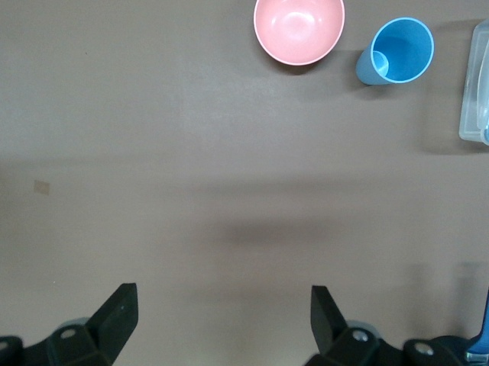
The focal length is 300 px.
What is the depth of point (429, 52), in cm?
39.5
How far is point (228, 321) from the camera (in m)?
0.589
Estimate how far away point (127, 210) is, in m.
0.556
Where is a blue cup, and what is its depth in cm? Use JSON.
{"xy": [398, 55], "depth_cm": 45.9}
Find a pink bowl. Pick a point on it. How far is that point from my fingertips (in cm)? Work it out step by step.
Where the fingertips would meet: pixel (226, 291), depth ≈ 16.4 cm
Pink bowl: pixel (298, 30), depth ≈ 47.9 cm
Ahead = object depth − fingertip depth = 47.9 − 16.4 = 31.5 cm
Right of the fingertips ≈ 9.5 cm
Down from the fingertips ≈ -31.0 cm
Total distance = √(ahead² + right² + down²) = √(31.5² + 9.5² + (-31.0)²) = 45.2 cm
